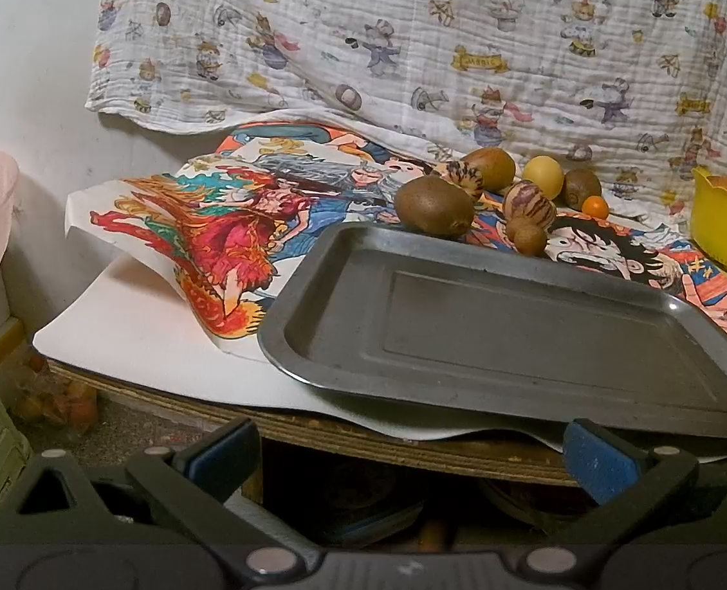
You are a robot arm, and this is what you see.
When the spot at (408, 177) and the spot at (264, 267) are compared by camera distance, the farther is the spot at (408, 177).
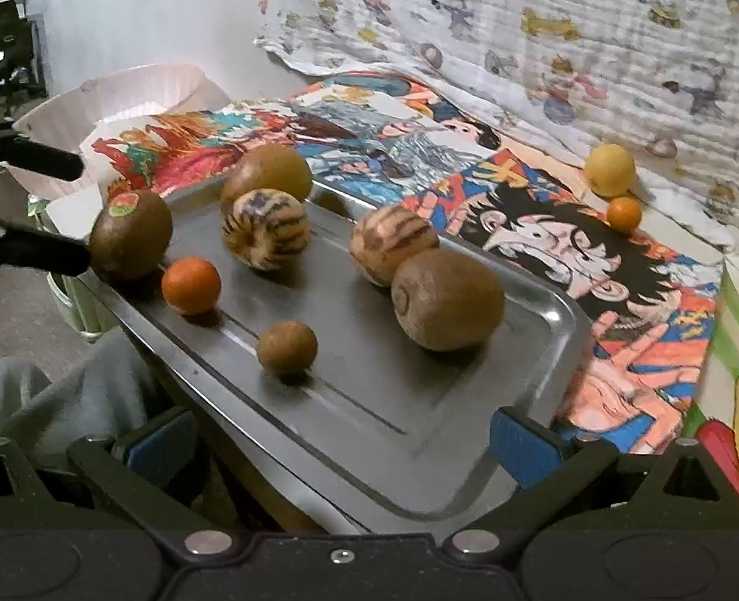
When the spot at (371, 345) and the spot at (663, 249) are compared by camera distance, the farther is the spot at (663, 249).
